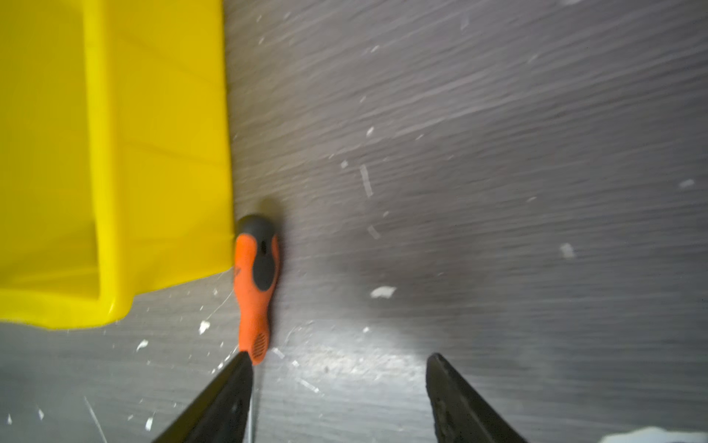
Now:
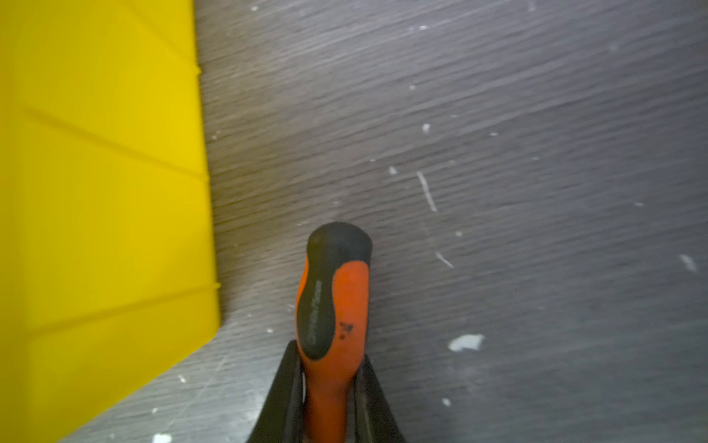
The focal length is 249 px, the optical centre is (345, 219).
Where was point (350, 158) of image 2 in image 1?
[317, 153]
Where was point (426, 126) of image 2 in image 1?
[370, 130]
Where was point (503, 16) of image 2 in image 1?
[438, 35]
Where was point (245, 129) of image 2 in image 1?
[253, 131]
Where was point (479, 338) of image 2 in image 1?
[392, 290]
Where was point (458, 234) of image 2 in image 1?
[385, 214]
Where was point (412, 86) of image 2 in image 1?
[363, 98]
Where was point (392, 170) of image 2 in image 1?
[344, 163]
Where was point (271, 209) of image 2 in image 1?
[267, 187]
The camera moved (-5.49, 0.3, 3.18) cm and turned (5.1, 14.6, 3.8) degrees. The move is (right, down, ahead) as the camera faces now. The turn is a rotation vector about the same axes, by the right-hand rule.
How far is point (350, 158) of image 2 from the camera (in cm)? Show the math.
In image 1: (317, 153)
Lens distortion: small
Without the rotation = (317, 153) rotated by (-5.1, -14.6, -3.8) degrees = (247, 177)
Shift in x = 247 - 350 = -103 px
Pixels from centre = 247 - 345 = -98 px
Depth = (focal length × move right - pixels from centre × move ahead) / shift = (249 × (-5.49) - (-98) × 3.18) / (-103) = (-1367.01 - (-311.64)) / (-103) = -1055.37 / (-103) = 10.2 cm
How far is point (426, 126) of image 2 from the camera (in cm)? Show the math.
In image 1: (370, 130)
Lens distortion: small
Without the rotation = (370, 130) rotated by (-5.1, -14.6, -3.8) degrees = (301, 154)
Shift in x = 301 - 426 = -125 px
Pixels from centre = 301 - 345 = -44 px
Depth = (focal length × move right - pixels from centre × move ahead) / shift = (249 × (-5.49) - (-44) × 3.18) / (-125) = (-1367.01 - (-139.92)) / (-125) = -1227.09 / (-125) = 9.8 cm
